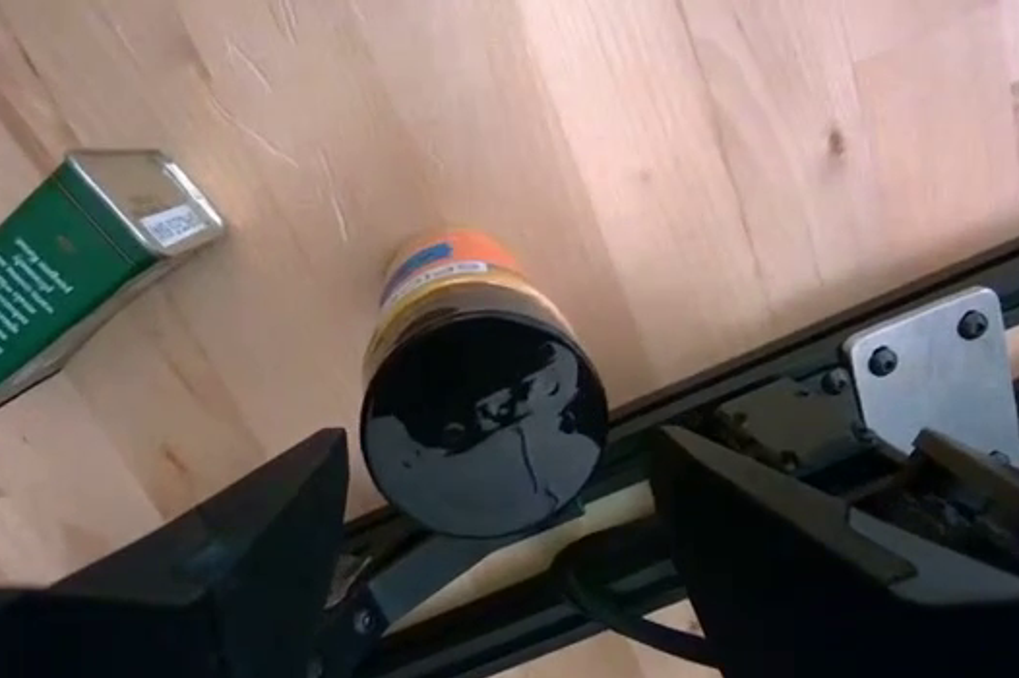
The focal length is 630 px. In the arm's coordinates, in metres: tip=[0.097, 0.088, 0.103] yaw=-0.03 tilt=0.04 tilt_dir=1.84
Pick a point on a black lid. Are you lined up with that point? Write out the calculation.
Black lid: at (479, 396)
Going straight down, the gripper lands at: (507, 446)
Gap right in the picture ≈ -0.005 m
Gap up in the picture ≈ 0.010 m
Picture right, in the arm's axes = (cos(yaw), sin(yaw)) = (cos(-0.03), sin(-0.03)) = (1.000, -0.030)
Picture up, in the arm's axes = (-sin(yaw), cos(yaw)) = (0.030, 1.000)
Move = gap right * picture right + gap up * picture up = -0.005 * (1.000, -0.030) + 0.010 * (0.030, 1.000) = (-0.005, 0.010) m
New position = tip + move = (0.097, 0.088) + (-0.005, 0.010) = (0.092, 0.098) m
Length of the move = sqrt((-0.005)^2 + 0.010^2) = 0.011 m
Lined up (within 0.02 m)? 0.011 < 0.02, so yes
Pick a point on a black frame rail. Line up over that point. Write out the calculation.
Black frame rail: at (764, 378)
Going straight down, the gripper lands at: (507, 446)
Gap right in the picture ≈ 0.094 m
Gap up in the picture ≈ -0.021 m (as if seen from straight overhead; perspective puts the point's pixel above the landing spot)
Picture right, in the arm's axes = (cos(yaw), sin(yaw)) = (cos(-0.03), sin(-0.03)) = (1.000, -0.030)
Picture up, in the arm's axes = (-sin(yaw), cos(yaw)) = (0.030, 1.000)
Move = gap right * picture right + gap up * picture up = 0.094 * (1.000, -0.030) + (-0.021) * (0.030, 1.000) = (0.093, -0.024) m
New position = tip + move = (0.097, 0.088) + (0.093, -0.024) = (0.190, 0.064) m
Length of the move = sqrt(0.093^2 + (-0.024)^2) = 0.096 m
Lined up already (within 0.02 m)? 0.096 >= 0.02, so no
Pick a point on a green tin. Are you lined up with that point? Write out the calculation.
Green tin: at (18, 291)
Going straight down, the gripper lands at: (507, 446)
Gap right in the picture ≈ -0.115 m
Gap up in the picture ≈ 0.019 m
Picture right, in the arm's axes = (cos(yaw), sin(yaw)) = (cos(-0.03), sin(-0.03)) = (1.000, -0.030)
Picture up, in the arm's axes = (-sin(yaw), cos(yaw)) = (0.030, 1.000)
Move = gap right * picture right + gap up * picture up = -0.115 * (1.000, -0.030) + 0.019 * (0.030, 1.000) = (-0.114, 0.022) m
New position = tip + move = (0.097, 0.088) + (-0.114, 0.022) = (-0.017, 0.110) m
Length of the move = sqrt((-0.114)^2 + 0.022^2) = 0.116 m
Lined up (within 0.02 m)? 0.116 >= 0.02, so no
